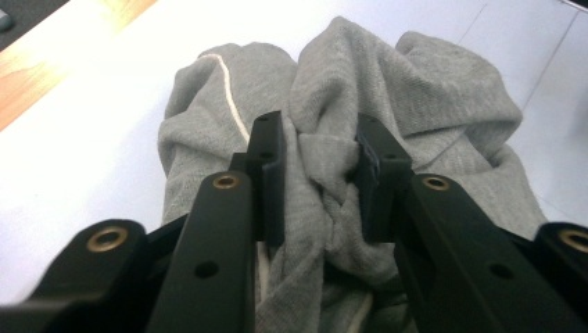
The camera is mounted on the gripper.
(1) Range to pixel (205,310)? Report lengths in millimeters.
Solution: Approximately 46 millimeters.
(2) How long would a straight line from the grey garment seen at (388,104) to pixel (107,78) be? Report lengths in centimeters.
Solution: Roughly 30.4 centimeters in a straight line.
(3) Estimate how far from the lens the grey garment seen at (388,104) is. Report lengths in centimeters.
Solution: Around 11.4 centimeters.
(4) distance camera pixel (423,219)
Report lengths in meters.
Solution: 0.070 meters, roughly.
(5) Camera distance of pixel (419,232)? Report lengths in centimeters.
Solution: Pixel (419,232) sits about 7.2 centimeters away.
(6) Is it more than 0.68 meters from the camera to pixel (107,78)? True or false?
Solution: False.
